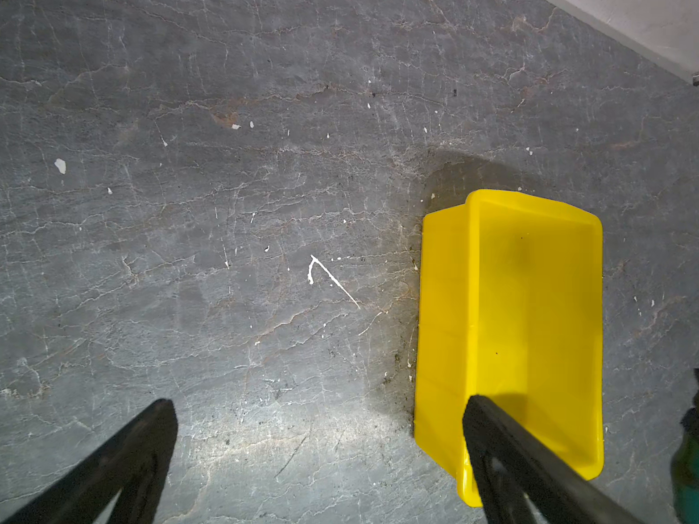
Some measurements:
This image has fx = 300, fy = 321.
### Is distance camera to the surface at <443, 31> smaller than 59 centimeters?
Yes.

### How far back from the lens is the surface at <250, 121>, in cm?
About 25.2 centimeters.

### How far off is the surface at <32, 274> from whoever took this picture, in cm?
About 18.8 centimeters.

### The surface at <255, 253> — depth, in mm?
About 253 millimeters.

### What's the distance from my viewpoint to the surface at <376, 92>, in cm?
About 30.7 centimeters.

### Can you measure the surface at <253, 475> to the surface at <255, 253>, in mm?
About 175 millimeters.

